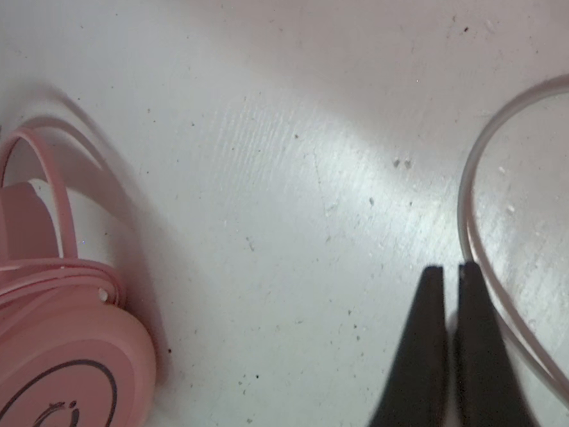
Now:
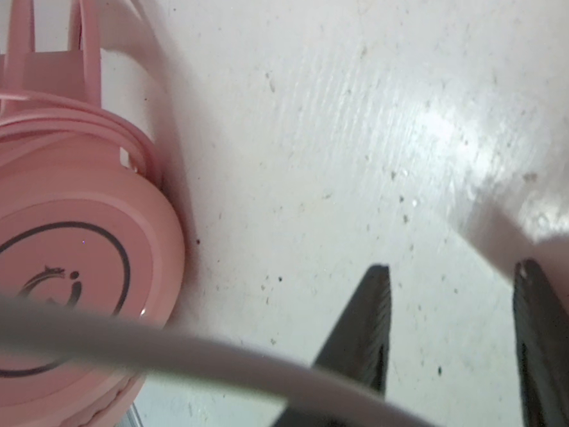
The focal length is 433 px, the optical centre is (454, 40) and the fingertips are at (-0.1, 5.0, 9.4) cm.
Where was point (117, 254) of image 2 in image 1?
[105, 378]
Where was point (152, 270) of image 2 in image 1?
[134, 383]
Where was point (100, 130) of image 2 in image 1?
[82, 279]
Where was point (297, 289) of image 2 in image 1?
[272, 383]
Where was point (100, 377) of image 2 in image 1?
out of view
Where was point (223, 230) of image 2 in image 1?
[199, 342]
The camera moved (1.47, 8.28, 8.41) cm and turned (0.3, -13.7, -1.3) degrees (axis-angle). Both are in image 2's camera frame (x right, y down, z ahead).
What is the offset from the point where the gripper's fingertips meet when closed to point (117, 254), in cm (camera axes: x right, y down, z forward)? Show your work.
In image 1: (105, 378)
Lens distortion: small
Without the rotation = (105, 378) rotated by (-0.3, 13.7, 1.3) degrees = (244, 328)
Parallax in x = 244 - 117 = 127 px
Pixels from centre = 244 - 454 = -210 px
Depth = (focal length × move right - pixels from centre × move ahead) / parallax = (433 × 1.47 - (-210) × 8.41) / 127 = (636.51 - (-1766.1)) / 127 = 2402.61 / 127 = 18.9 cm
Right of the camera ≈ -14.7 cm
Down from the camera ≈ 8.8 cm
Offset = (right, down, depth) - fingertips = (-14.7, 8.8, 18.9) - (-0.1, 5.0, 9.4) = (-14.6, 3.8, 9.5) cm
Between the fingers? no
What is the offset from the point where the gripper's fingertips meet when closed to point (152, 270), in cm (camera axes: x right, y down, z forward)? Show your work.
In image 1: (134, 383)
Lens distortion: small
Without the rotation = (134, 383) rotated by (-0.3, 13.7, 1.3) degrees = (265, 336)
Parallax in x = 265 - 152 = 113 px
Pixels from centre = 265 - 454 = -189 px
Depth = (focal length × move right - pixels from centre × move ahead) / parallax = (433 × 1.47 - (-189) × 8.41) / 113 = (636.51 - (-1589.49)) / 113 = 2226 / 113 = 19.7 cm
Right of the camera ≈ -13.7 cm
Down from the camera ≈ 9.8 cm
Offset = (right, down, depth) - fingertips = (-13.7, 9.8, 19.7) - (-0.1, 5.0, 9.4) = (-13.6, 4.8, 10.3) cm
Between the fingers? no
